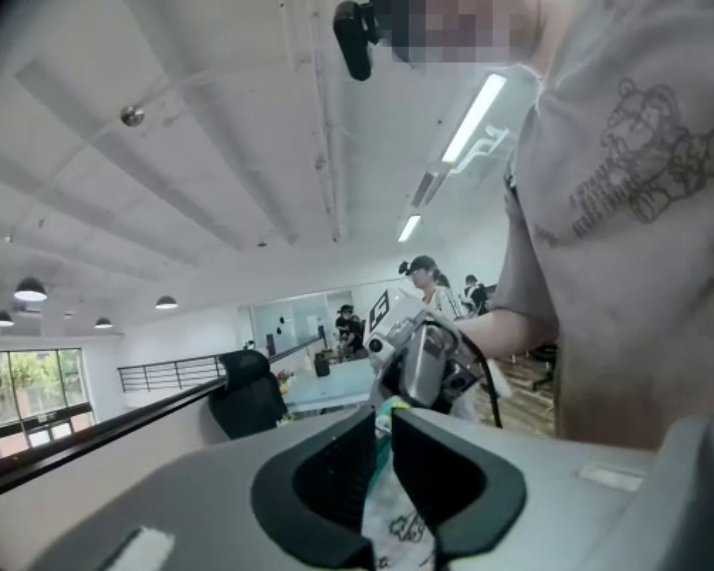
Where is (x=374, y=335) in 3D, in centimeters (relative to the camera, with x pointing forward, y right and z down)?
(25.2, 2.0, 6.1)

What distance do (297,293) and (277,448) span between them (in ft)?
17.052

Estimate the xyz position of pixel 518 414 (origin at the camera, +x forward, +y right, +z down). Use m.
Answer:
(1.468, 1.516, 1.211)

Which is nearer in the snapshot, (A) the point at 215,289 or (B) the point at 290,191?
(B) the point at 290,191

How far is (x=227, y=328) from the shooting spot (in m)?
4.935

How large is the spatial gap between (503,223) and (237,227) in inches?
196.51

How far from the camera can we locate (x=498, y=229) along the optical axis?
3311 millimetres

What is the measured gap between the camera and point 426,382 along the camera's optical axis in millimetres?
149

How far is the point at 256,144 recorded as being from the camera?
2368mm

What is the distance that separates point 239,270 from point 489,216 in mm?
5716

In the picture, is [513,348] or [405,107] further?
[405,107]

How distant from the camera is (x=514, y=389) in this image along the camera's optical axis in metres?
1.892

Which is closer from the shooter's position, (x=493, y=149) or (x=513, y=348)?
(x=513, y=348)

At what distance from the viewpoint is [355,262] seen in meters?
5.229

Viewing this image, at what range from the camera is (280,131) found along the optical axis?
2.261 m

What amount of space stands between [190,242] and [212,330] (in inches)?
86.31

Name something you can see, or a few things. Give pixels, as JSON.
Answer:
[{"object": "pouch", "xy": [403, 526]}, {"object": "shirt", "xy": [652, 144]}]

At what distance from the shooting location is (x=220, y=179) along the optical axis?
2.792 m
